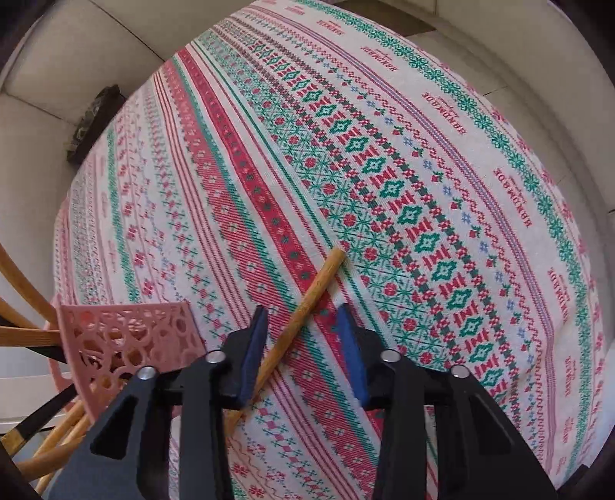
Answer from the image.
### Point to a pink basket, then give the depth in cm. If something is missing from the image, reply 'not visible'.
[131, 339], 9.6 cm

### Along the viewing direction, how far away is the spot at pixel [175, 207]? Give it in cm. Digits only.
16.0

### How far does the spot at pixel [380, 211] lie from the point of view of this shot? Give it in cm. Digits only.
12.2

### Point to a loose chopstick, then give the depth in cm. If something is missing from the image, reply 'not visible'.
[308, 304], 12.3 cm

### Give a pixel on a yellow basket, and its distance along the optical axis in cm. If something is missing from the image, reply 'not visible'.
not visible

